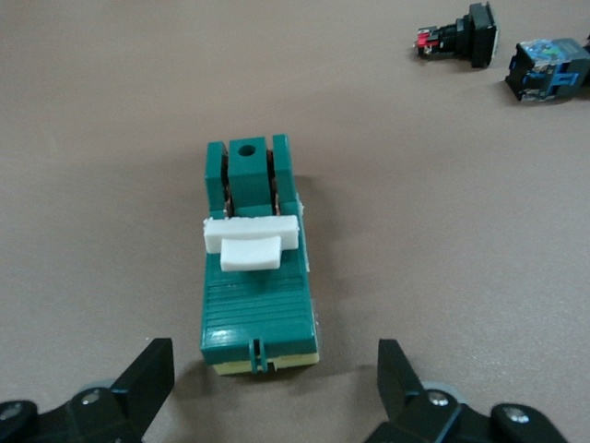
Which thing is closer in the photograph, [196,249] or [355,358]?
[355,358]

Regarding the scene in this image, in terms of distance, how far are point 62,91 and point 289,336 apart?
33.0cm

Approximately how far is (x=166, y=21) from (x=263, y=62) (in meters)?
0.169

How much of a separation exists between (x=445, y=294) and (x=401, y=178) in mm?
82

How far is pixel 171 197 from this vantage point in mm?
226

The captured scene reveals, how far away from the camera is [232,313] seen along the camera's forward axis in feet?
0.458

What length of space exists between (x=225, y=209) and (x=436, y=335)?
11.2 centimetres

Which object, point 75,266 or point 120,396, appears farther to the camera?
point 75,266

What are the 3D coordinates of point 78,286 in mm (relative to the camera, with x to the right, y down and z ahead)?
(-116, 32, 188)

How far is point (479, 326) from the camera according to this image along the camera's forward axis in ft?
0.521

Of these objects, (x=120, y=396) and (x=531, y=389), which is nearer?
(x=120, y=396)

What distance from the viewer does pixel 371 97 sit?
283 mm

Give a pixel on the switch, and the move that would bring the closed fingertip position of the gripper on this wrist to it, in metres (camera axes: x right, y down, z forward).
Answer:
[256, 277], offset (-0.007, -0.041, -0.017)

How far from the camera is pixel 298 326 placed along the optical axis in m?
0.134

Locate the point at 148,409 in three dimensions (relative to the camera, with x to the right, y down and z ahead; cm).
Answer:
(-5.4, 6.6, 12.8)

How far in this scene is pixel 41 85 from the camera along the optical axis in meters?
0.335

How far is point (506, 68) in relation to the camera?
0.297 meters

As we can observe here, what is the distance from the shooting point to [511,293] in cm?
16.8
